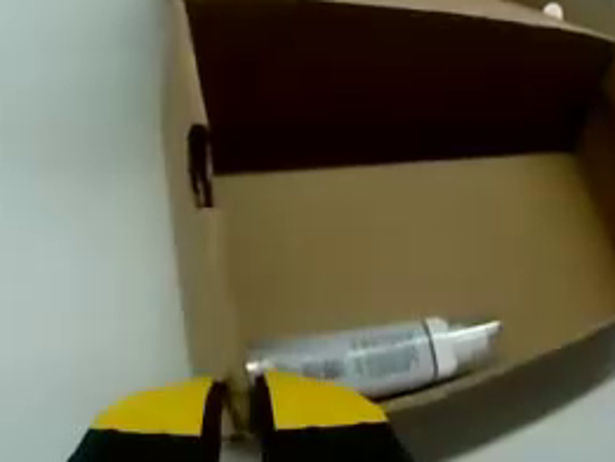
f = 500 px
Find the distance between the brown shoe box at 411,232 and the silver-white tube at 375,354.
A) 16 centimeters
B) 9 centimeters
B
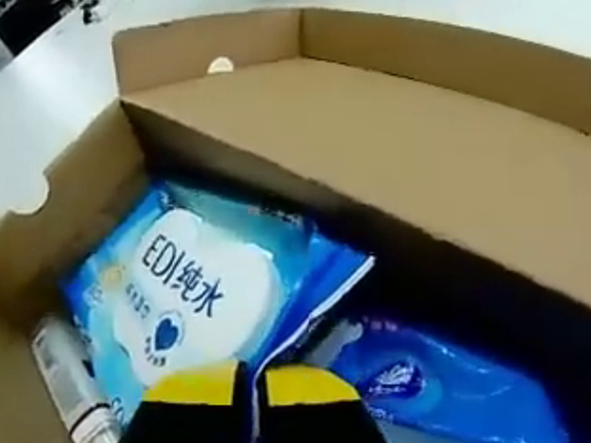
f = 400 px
Find the distance between the glossy blue wipes pack at 201,300 and the point at 50,438.
A) 17 centimeters
B) 10 centimeters
C) 28 centimeters
D) 46 centimeters
B
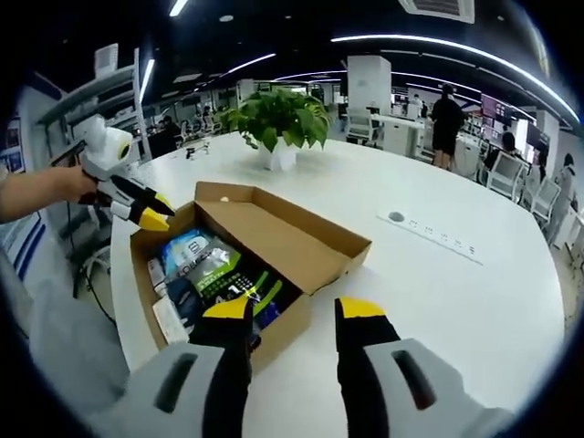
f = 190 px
Find the distance between the box at 283,239 and the point at 400,255.
A) 13 centimeters
B) 22 centimeters
B
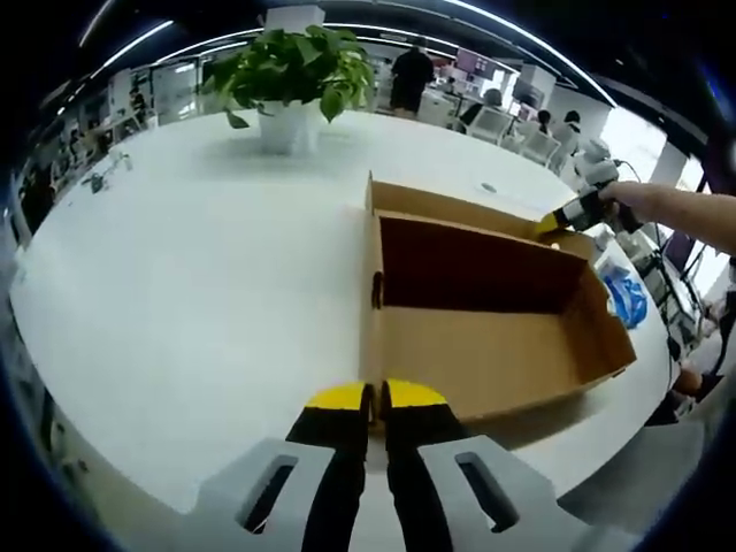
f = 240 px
Find the distance between the white pot at 288,129 and the round white worktop at 196,276.
A) 23 centimeters
B) 37 centimeters
C) 58 centimeters
B
